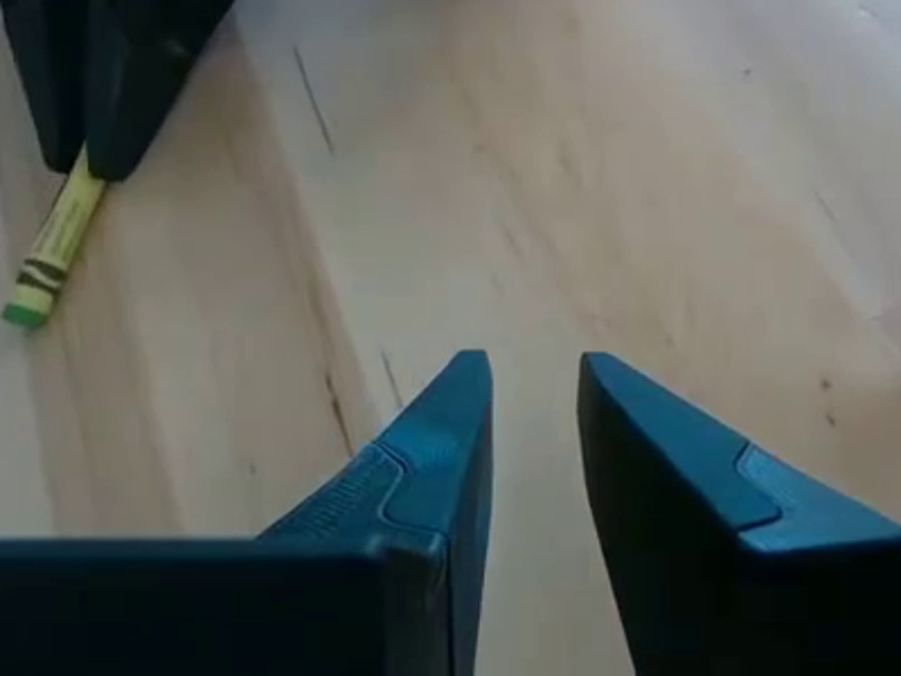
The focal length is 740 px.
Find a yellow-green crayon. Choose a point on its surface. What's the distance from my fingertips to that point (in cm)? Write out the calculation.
Where the fingertips would meet: at (554, 394), depth: about 10.9 cm
Yellow-green crayon: at (61, 235), depth: about 17.5 cm
Ahead = object depth - fingertip depth = 17.5 - 10.9 = 6.6 cm
Right of the fingertips: about -11.1 cm
Down from the fingertips: about -2.6 cm
Straight-line distance = sqrt(ahead^2 + right^2 + down^2) = sqrt(6.6^2 + (-11.1)^2 + (-2.6)^2) = 13.2 cm
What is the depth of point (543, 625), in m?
0.125
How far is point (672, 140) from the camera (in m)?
0.158
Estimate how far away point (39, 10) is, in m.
0.176
